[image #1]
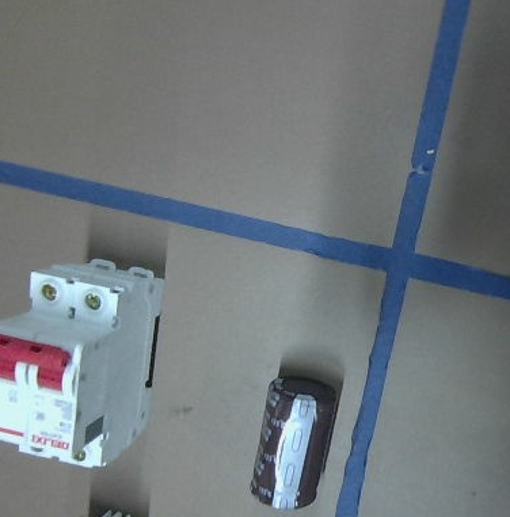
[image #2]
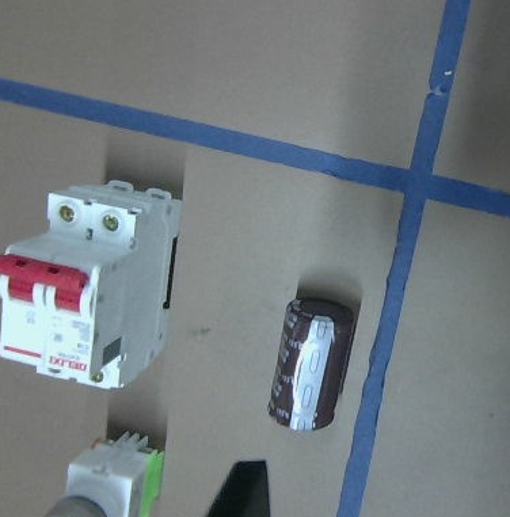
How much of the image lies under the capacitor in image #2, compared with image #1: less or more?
more
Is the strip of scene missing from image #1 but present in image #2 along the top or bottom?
bottom
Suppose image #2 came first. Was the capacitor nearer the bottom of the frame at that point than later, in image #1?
no
